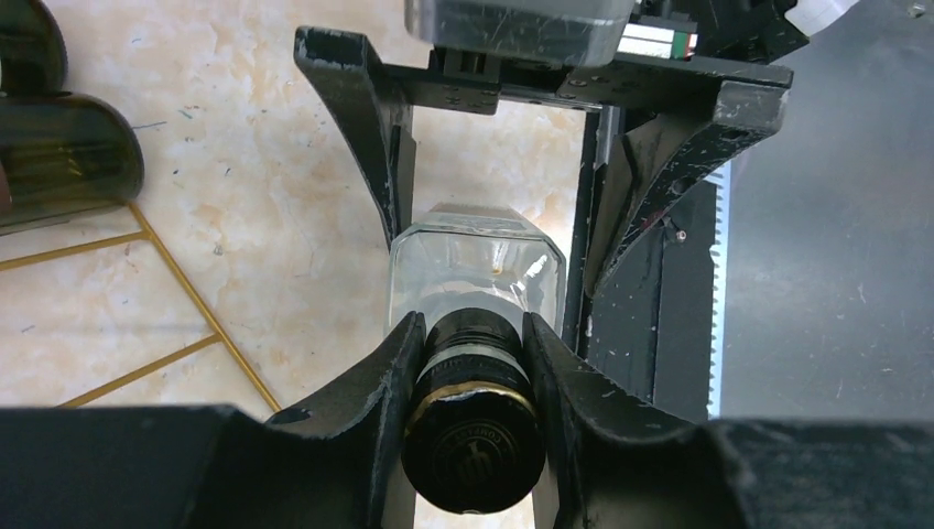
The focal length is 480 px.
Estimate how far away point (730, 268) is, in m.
0.430
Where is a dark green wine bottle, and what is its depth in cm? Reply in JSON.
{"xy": [69, 148], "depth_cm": 26.0}
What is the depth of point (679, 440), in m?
0.041
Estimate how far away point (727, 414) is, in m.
0.404
